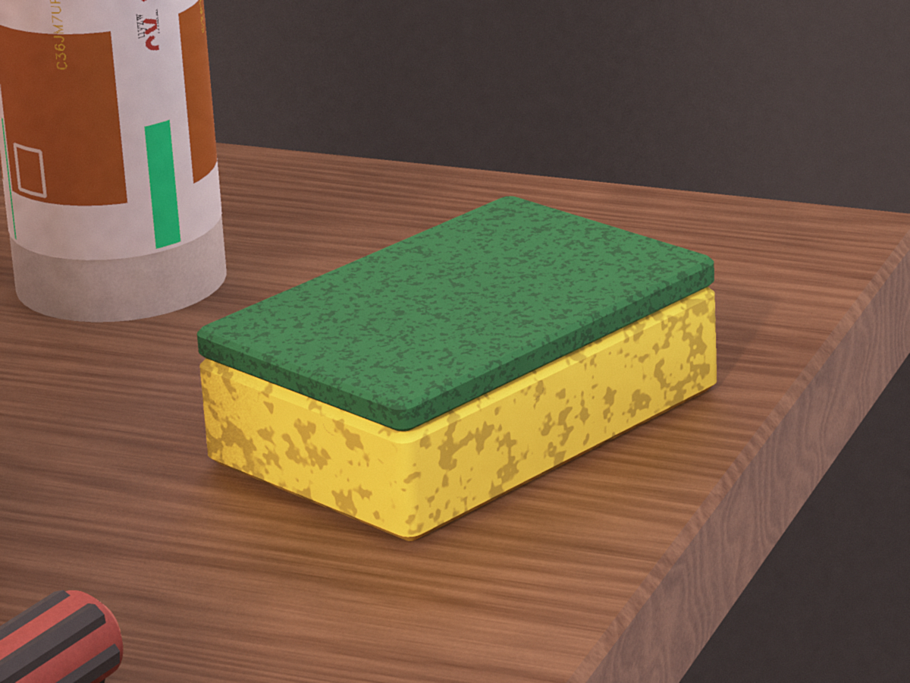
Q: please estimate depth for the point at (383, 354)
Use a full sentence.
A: Relative to the camera, the point at (383, 354) sits at a depth of 662 mm.
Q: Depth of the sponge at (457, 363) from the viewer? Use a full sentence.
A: Looking through the camera, the sponge at (457, 363) is about 656 mm away.
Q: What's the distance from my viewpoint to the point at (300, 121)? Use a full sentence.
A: The estimated depth of the point at (300, 121) from the camera is 1149 mm.
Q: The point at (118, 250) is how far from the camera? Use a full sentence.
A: The distance between the lens and the point at (118, 250) is 752 mm.
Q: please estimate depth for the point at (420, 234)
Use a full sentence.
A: Looking through the camera, the point at (420, 234) is about 717 mm away.
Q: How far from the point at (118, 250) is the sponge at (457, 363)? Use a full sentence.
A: The distance of the sponge at (457, 363) from the point at (118, 250) is about 124 mm.
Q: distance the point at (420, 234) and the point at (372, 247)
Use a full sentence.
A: The distance of the point at (420, 234) from the point at (372, 247) is about 74 mm.
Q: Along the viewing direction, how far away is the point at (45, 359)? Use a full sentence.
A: Seen from the camera, the point at (45, 359) lies at a depth of 742 mm.
